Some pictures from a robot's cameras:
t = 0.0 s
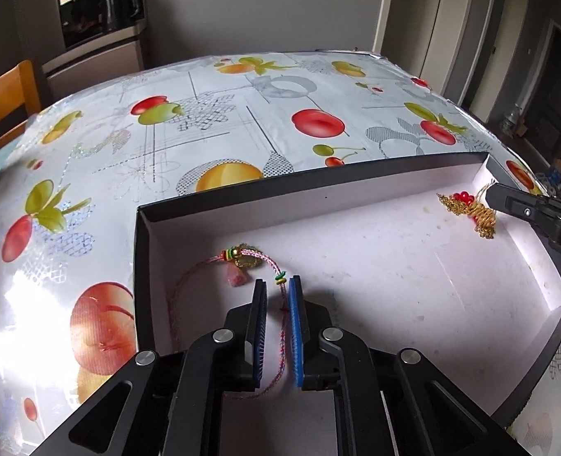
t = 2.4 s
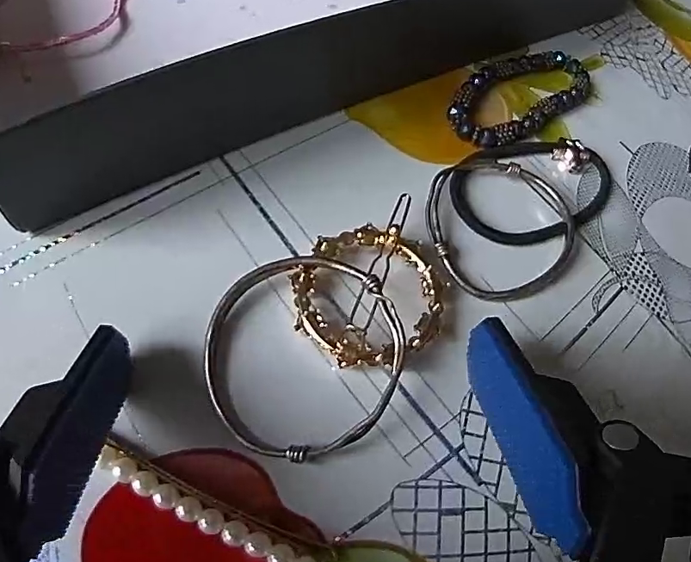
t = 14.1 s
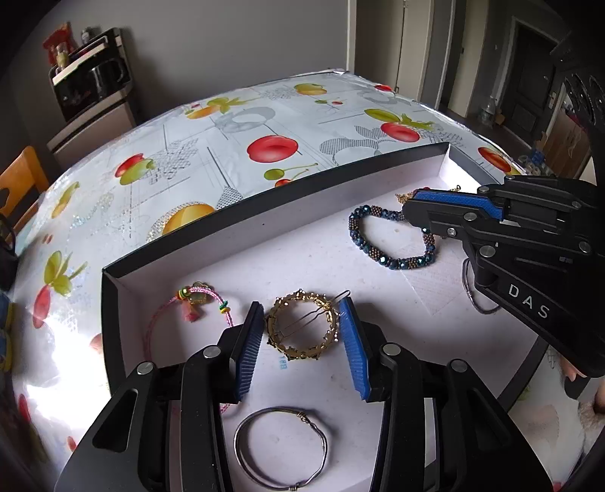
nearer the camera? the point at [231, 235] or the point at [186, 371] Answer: the point at [186, 371]
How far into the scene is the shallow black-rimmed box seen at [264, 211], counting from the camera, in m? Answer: 0.139 m
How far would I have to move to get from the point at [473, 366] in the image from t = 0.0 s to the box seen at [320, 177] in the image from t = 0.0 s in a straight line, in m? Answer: 0.155 m
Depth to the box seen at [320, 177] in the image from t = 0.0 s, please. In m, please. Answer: 0.142 m
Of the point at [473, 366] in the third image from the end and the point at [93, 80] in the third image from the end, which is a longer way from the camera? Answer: the point at [93, 80] in the third image from the end
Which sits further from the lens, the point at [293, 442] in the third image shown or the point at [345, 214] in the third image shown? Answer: the point at [345, 214] in the third image shown
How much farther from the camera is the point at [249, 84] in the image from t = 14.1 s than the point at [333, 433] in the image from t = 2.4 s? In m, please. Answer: 0.904 m
